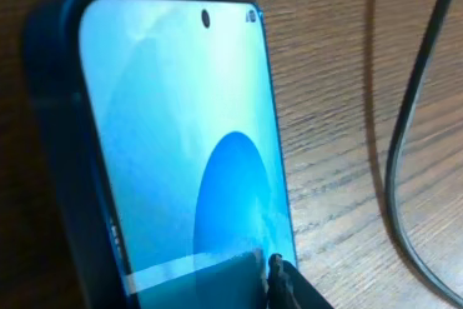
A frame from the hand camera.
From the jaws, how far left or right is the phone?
1.1 centimetres left
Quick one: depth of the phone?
7.1 centimetres
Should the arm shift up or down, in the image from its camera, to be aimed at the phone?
up
